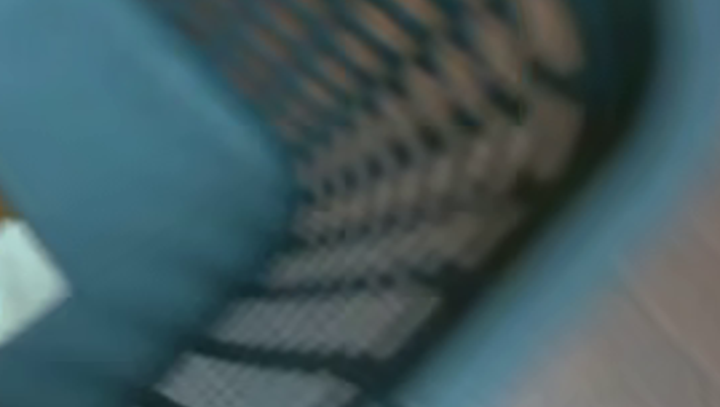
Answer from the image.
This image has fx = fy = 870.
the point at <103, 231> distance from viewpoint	16.8 inches.
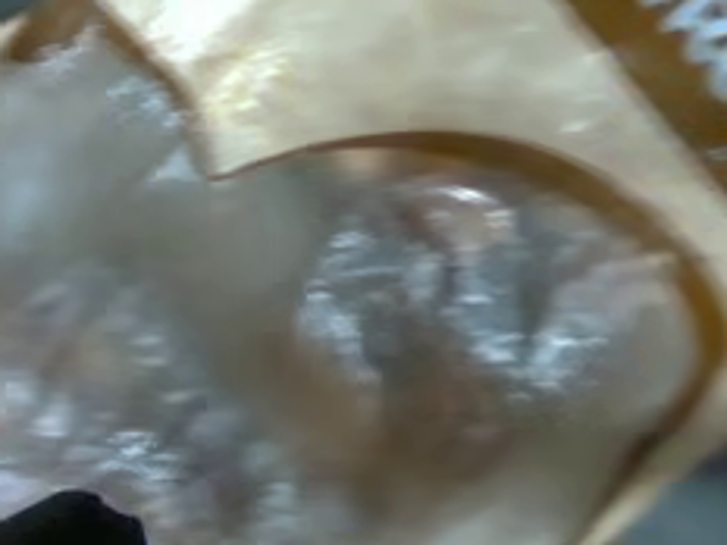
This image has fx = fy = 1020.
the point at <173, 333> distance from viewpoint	6.1 inches.
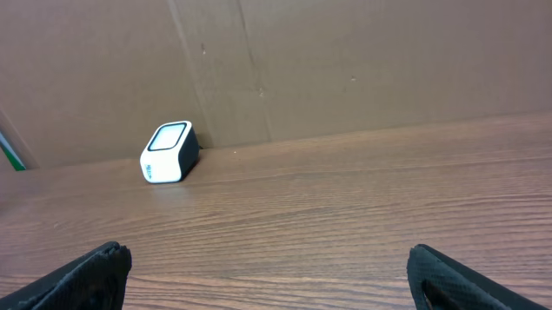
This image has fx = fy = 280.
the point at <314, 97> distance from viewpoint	23.4 inches.
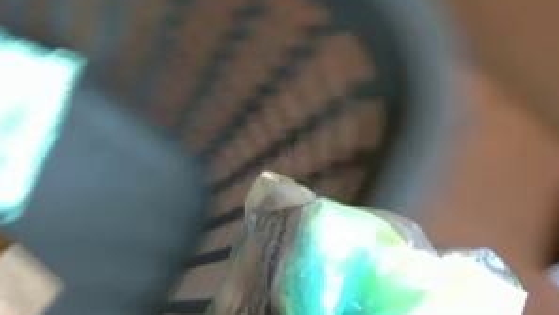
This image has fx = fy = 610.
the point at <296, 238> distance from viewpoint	3.7 inches.
